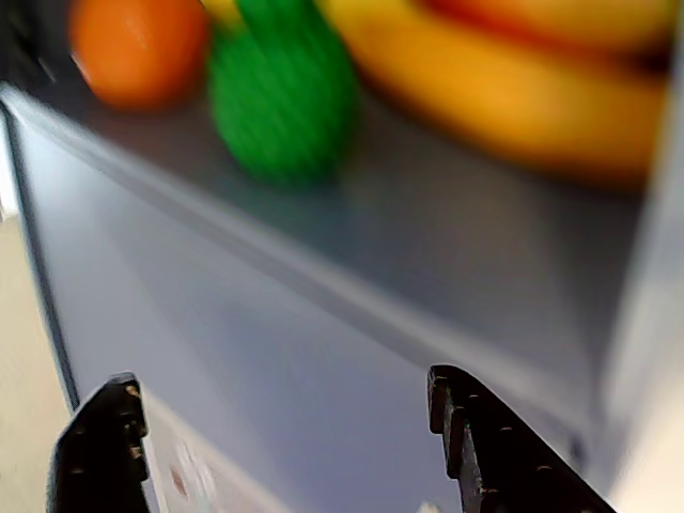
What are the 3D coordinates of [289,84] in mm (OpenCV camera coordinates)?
(-21, -45, 185)

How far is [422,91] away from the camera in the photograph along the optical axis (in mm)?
229

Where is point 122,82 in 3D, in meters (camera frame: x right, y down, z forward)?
(-0.086, -0.060, 0.242)

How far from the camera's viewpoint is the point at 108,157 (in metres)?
0.255

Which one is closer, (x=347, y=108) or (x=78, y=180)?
(x=347, y=108)

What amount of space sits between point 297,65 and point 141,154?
0.085m

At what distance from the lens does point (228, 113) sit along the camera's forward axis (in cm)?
19.6

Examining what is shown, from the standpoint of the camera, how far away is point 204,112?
0.256 metres

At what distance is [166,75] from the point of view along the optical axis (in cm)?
24.2

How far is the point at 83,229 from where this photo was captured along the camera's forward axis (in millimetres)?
301

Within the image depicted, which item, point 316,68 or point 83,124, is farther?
point 83,124

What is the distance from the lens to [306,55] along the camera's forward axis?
0.606 feet

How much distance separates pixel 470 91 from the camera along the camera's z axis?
21.6 cm

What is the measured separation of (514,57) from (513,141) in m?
0.025

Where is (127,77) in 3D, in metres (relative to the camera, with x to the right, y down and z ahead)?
(-0.084, -0.061, 0.240)

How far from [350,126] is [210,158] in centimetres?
6.2

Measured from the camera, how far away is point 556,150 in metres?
0.210

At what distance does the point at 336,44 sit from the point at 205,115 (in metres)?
0.081

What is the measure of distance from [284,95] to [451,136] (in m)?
0.068
